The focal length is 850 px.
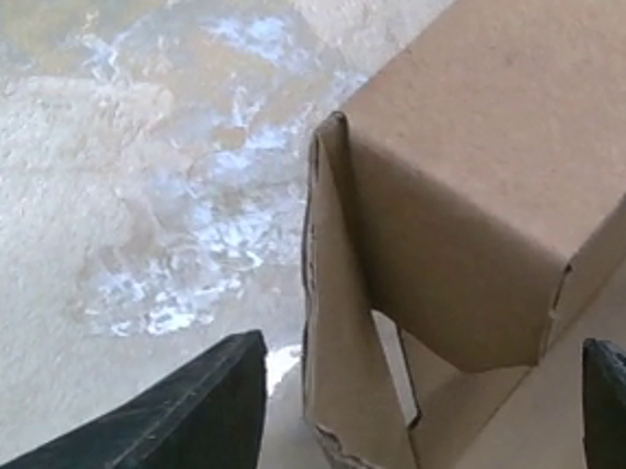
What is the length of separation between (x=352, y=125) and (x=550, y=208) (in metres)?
0.025

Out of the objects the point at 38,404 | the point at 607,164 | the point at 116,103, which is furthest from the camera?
the point at 116,103

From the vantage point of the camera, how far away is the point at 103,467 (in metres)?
0.096

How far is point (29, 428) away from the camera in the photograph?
189mm

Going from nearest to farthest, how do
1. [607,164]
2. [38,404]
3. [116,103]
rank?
[607,164] < [38,404] < [116,103]

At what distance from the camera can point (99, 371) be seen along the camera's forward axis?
0.641ft

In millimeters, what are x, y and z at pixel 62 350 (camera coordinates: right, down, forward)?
(-53, 25, 196)

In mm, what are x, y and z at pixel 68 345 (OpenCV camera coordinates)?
(-52, 24, 197)

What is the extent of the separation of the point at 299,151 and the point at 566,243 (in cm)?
14.3

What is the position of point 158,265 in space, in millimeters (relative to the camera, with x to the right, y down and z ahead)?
(-35, 7, 206)

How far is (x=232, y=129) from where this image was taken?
0.222 m

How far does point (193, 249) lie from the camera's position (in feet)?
0.684

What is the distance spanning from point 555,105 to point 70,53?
16.0cm

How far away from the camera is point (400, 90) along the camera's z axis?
3.77 inches

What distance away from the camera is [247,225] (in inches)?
8.36

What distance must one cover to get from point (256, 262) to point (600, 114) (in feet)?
0.426

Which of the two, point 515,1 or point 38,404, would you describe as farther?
point 38,404

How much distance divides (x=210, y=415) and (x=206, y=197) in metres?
0.096

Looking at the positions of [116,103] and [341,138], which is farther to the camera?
[116,103]

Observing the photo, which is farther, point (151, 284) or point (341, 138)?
point (151, 284)

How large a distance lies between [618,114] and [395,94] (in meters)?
0.025

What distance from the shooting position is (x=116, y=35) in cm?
22.6

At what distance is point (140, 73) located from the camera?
22.4cm
